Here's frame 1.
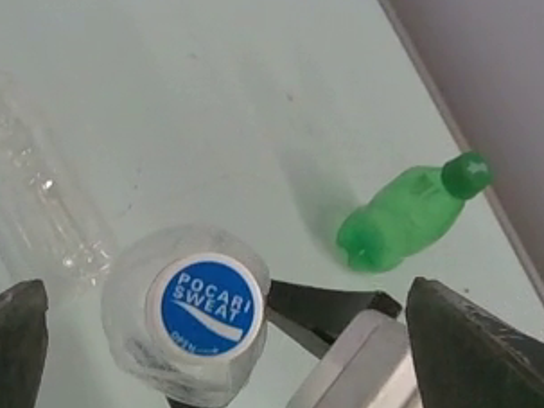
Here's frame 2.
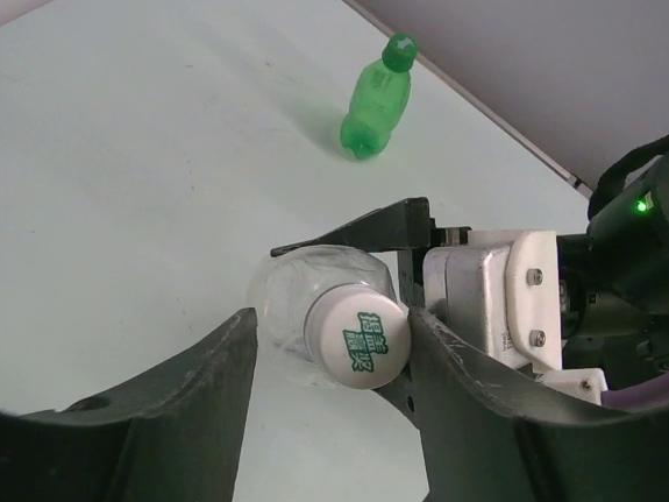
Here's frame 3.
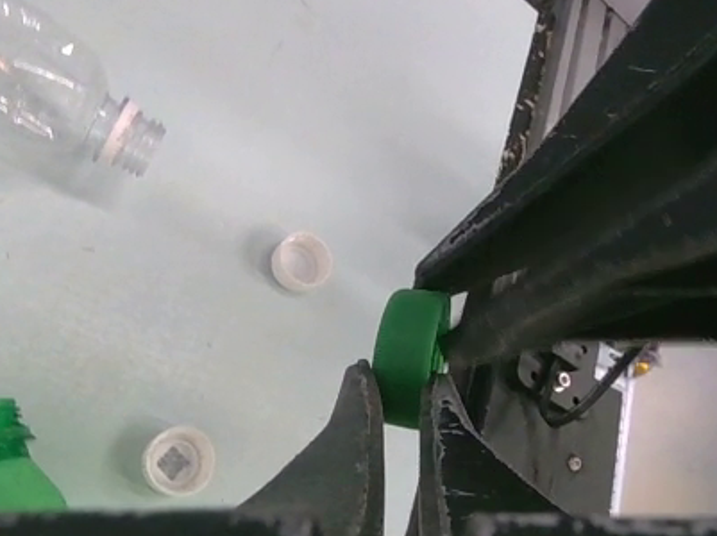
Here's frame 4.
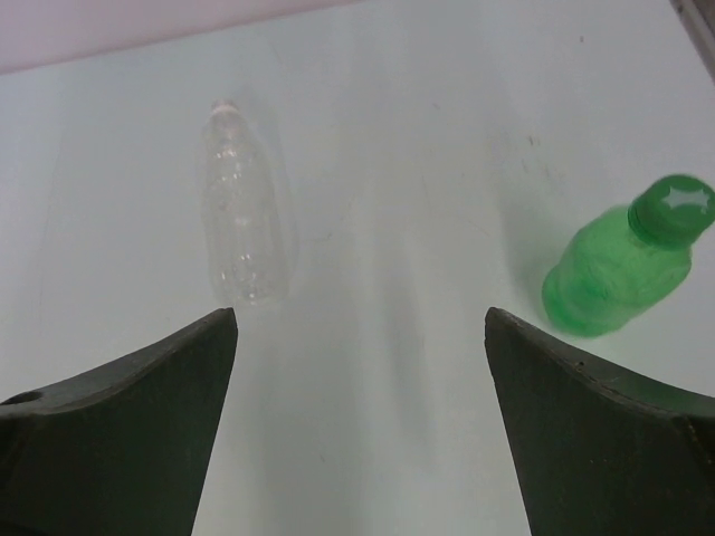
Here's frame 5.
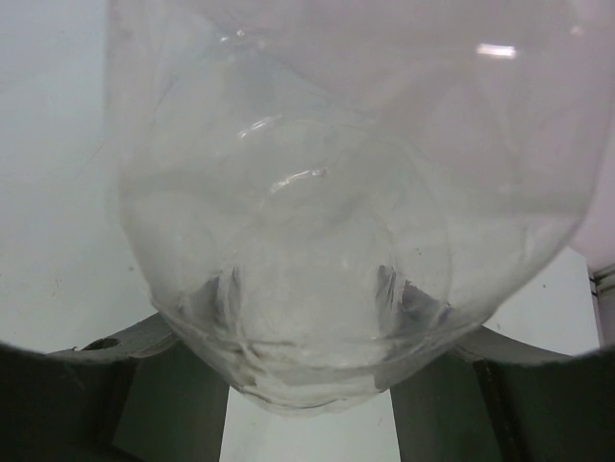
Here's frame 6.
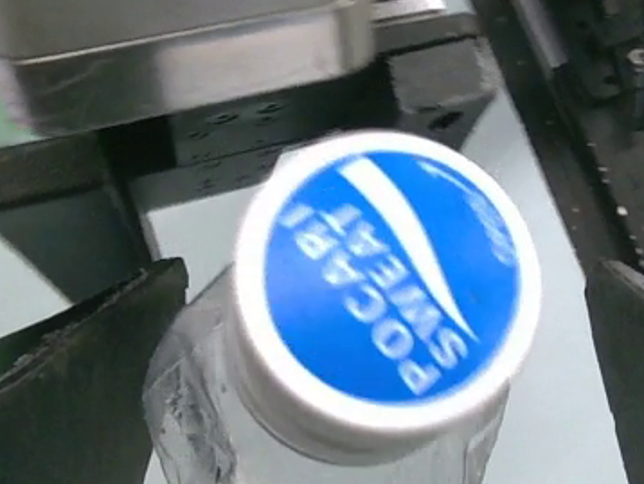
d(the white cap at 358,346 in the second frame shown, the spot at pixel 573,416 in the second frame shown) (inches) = 3.0
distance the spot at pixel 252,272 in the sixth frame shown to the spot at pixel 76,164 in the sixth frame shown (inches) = 2.7
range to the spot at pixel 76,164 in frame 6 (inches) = 4.8
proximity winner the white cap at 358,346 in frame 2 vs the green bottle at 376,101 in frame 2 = white cap
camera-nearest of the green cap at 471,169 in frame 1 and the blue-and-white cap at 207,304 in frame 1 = blue-and-white cap
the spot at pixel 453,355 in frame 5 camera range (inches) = 2.8
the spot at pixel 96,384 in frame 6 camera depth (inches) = 4.5
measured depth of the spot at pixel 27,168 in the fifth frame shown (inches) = 13.0
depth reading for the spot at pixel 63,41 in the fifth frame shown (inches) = 16.6
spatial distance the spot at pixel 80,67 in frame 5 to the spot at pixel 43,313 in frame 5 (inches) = 11.2
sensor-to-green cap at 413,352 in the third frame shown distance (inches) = 5.4
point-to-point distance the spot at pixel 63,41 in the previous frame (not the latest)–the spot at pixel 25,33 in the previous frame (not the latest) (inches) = 1.4
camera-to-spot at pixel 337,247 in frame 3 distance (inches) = 16.1
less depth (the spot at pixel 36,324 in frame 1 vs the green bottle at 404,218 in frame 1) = spot at pixel 36,324 in frame 1
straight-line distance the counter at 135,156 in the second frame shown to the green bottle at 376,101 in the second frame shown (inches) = 10.7
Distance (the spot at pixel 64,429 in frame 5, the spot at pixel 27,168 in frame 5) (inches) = 14.4
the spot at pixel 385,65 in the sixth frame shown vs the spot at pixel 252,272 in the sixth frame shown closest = spot at pixel 252,272 in the sixth frame shown
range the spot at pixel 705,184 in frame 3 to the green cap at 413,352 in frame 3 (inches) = 2.4
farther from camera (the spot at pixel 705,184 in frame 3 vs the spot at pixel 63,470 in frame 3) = spot at pixel 63,470 in frame 3
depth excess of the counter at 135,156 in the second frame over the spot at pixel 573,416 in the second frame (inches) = 17.5
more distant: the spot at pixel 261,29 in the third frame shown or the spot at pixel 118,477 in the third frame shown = spot at pixel 261,29 in the third frame shown
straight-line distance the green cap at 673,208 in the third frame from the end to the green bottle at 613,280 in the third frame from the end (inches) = 2.4
